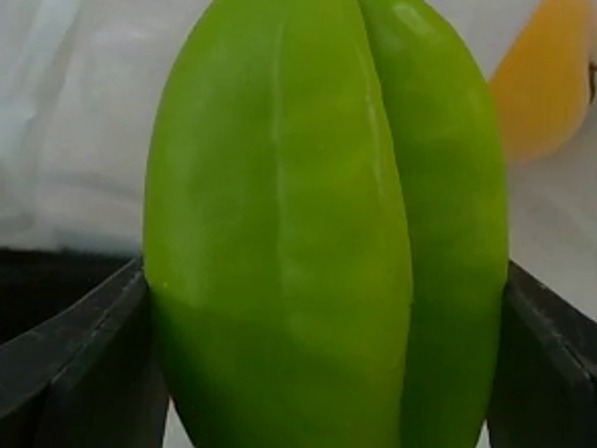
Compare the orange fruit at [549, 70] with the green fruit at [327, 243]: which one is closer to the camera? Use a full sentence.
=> Of the orange fruit at [549, 70] and the green fruit at [327, 243], the shallower in depth is the green fruit.
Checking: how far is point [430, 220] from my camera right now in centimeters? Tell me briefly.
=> The range from the camera to point [430, 220] is 11.3 cm.
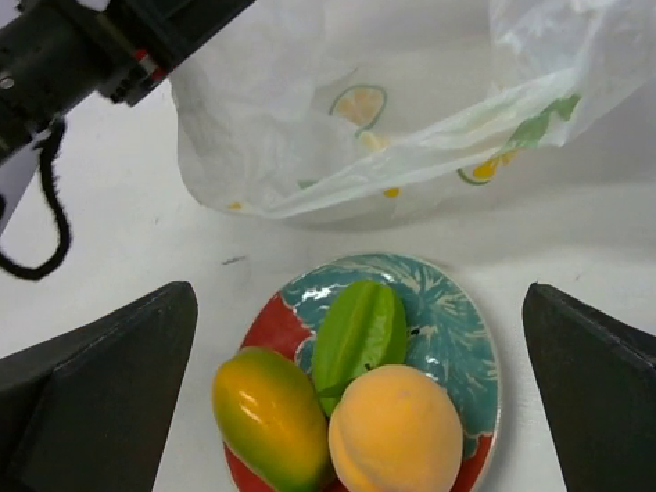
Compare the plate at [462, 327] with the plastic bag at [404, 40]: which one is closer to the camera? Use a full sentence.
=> Of the plate at [462, 327] and the plastic bag at [404, 40], the shallower in depth is the plate.
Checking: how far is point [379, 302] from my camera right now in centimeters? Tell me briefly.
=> The range from the camera to point [379, 302] is 37.7 cm.
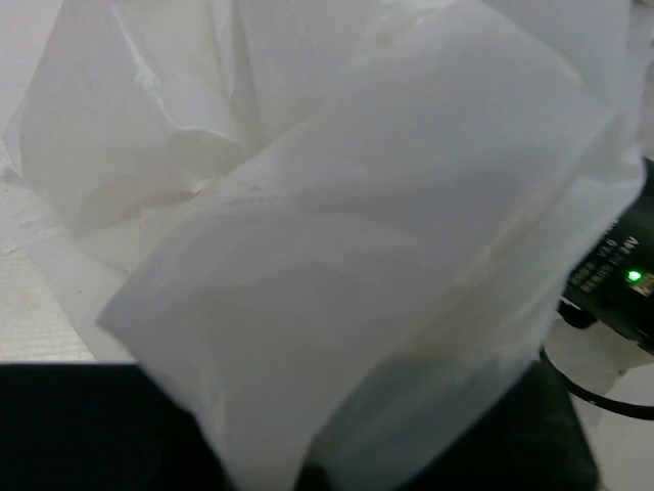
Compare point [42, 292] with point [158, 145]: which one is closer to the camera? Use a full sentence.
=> Of point [42, 292] and point [158, 145], the shallower in depth is point [42, 292].
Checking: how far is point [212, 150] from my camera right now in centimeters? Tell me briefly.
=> The range from the camera to point [212, 150] is 22.7 cm.
